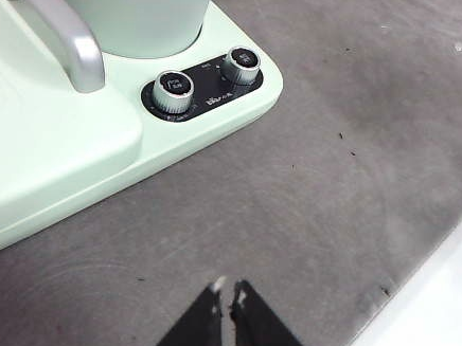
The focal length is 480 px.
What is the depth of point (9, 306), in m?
0.338
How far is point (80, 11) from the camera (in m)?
0.399
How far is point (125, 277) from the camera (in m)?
0.373
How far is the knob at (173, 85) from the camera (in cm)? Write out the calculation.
Real span ≈ 3.7 cm
Opposite edges: (173, 71), (173, 113)
Apparent span = 113 - 71 = 42 px
Distance from the camera = focal length · real span / apparent span = 480 · 3.7 / 42 = 42.3 cm
